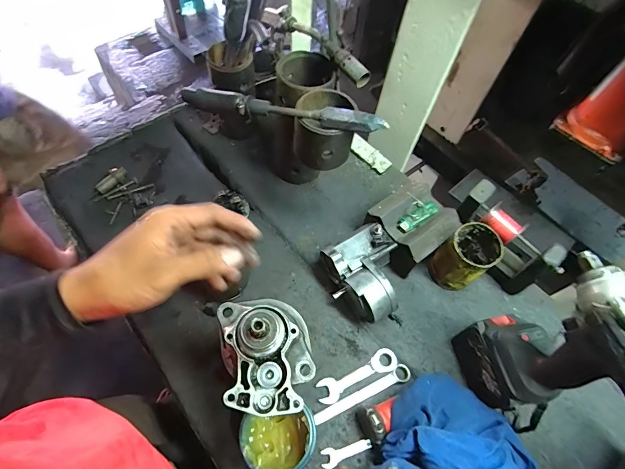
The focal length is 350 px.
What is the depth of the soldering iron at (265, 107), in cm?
47.1
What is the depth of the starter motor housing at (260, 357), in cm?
38.9
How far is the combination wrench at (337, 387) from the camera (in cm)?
53.4
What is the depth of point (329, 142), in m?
0.47
